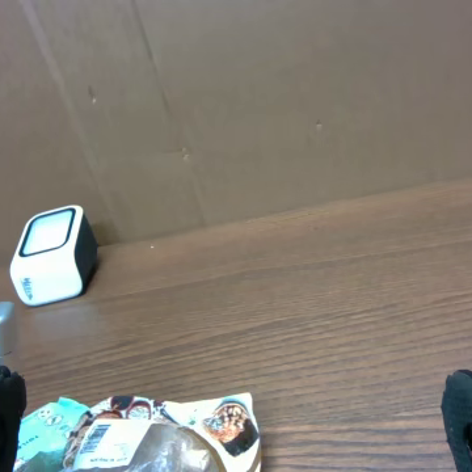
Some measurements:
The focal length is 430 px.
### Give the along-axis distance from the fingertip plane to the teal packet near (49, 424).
approx. 16.5 cm

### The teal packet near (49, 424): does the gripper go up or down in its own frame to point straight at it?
down

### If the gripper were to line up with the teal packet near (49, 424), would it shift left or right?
left

